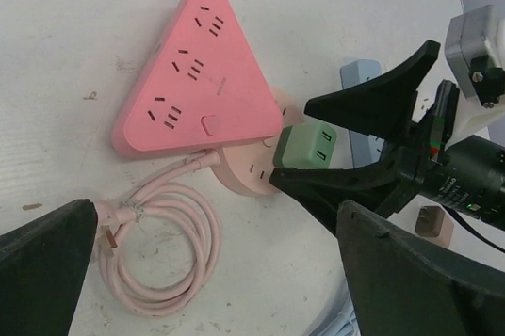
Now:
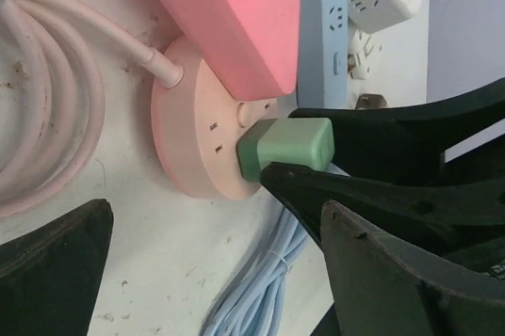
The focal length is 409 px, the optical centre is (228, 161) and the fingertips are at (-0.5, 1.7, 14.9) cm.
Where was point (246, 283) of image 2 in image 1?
[319, 335]
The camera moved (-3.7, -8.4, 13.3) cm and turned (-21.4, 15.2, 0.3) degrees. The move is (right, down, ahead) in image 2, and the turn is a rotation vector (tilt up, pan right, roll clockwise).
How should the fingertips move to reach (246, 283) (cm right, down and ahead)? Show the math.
In image 1: (319, 335)
Lens distortion: small
Corrected for the turn = (319, 335) rotated by (21.4, -15.2, -0.3) degrees = (206, 170)
Shift in y = 170 - 283 = -113 px
Pixels from centre = 170 - 161 = 9 px
Depth = (focal length · move down - pixels from centre · move ahead) / shift = (409 · (-8.4) - 9 · 13.3) / (-113) = (-3435.6 - 119.7) / (-113) = -3555.3 / (-113) = 31.5 cm
Right of the camera = (x - centre x) · depth / focal length = (246 - 228) · 31.5 / 409 = 1.4 cm
Down from the camera = (y - centre y) · depth / focal length = (283 - 161) · 31.5 / 409 = 9.4 cm
Offset = (right, down, depth) - fingertips = (1.4, 9.4, 31.5) - (-0.5, 1.7, 14.9) = (1.9, 7.7, 16.6) cm
Between the fingers? no
